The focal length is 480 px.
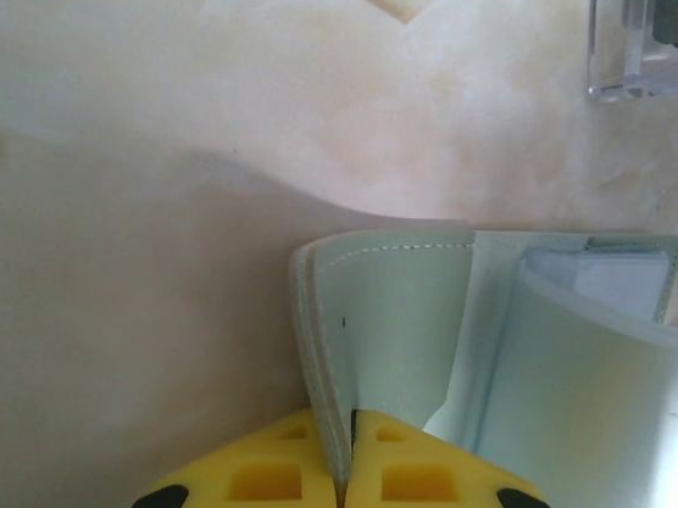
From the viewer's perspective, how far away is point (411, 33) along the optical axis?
0.09m

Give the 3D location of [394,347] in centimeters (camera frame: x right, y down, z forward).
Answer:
(1.1, 1.8, 9.4)

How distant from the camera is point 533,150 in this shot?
4.40 inches

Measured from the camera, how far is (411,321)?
0.10 meters

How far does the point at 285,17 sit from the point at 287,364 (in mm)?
58

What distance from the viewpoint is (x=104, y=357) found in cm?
6.9

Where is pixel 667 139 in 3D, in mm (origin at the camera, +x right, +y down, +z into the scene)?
(101, -35, 146)

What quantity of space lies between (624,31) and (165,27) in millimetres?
113

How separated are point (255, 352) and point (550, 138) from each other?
0.277ft

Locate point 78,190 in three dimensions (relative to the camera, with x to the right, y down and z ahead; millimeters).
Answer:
(-34, -8, 62)

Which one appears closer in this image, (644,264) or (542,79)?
(542,79)

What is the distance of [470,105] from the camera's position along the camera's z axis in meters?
0.10

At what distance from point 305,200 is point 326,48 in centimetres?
2.4

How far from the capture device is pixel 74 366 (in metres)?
0.07

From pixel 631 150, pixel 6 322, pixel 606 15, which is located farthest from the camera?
pixel 631 150

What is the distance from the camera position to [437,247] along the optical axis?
0.10 m

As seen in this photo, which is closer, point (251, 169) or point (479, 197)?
point (251, 169)

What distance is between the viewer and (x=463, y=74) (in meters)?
0.09

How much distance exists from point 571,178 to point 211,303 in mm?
97

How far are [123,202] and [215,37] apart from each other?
26 millimetres

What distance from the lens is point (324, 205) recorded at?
84 mm

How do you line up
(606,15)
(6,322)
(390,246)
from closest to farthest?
(6,322)
(390,246)
(606,15)
